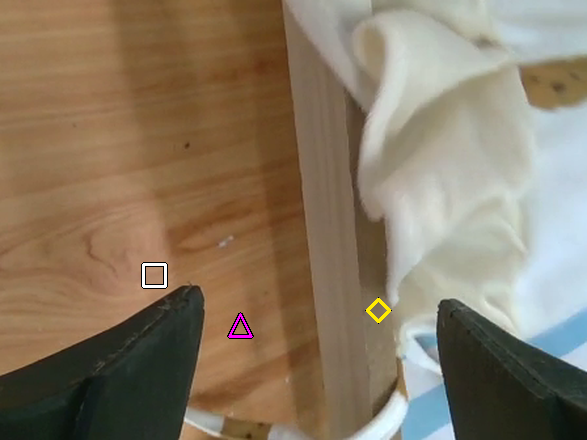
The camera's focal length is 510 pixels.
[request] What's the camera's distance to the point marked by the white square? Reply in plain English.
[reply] 27cm.
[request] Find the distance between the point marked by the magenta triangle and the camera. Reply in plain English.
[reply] Depth: 30cm.
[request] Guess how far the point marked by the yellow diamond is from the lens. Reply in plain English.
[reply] The point marked by the yellow diamond sits about 19cm away.
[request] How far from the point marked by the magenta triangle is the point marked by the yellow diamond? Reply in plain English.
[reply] I'd say 13cm.
